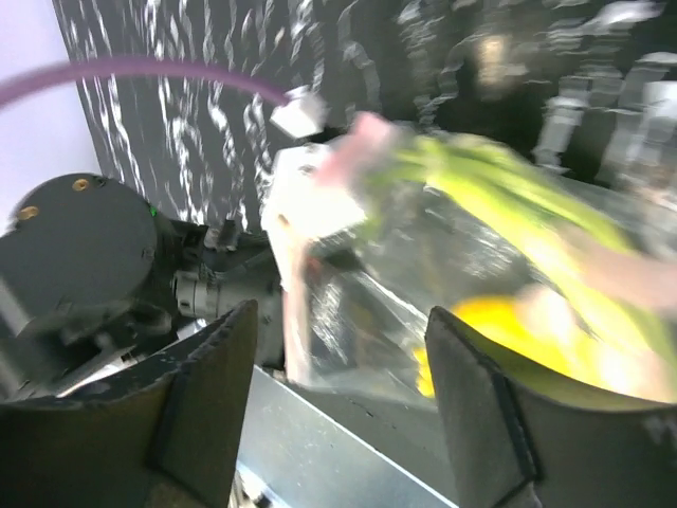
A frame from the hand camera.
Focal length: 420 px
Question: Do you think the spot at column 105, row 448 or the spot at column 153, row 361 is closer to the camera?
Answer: the spot at column 105, row 448

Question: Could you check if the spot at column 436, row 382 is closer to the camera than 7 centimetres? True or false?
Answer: false

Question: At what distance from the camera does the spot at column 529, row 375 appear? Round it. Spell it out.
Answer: eight centimetres

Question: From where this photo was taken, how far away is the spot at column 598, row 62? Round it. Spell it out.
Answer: twenty-one centimetres

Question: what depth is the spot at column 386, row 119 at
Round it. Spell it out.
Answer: thirty centimetres

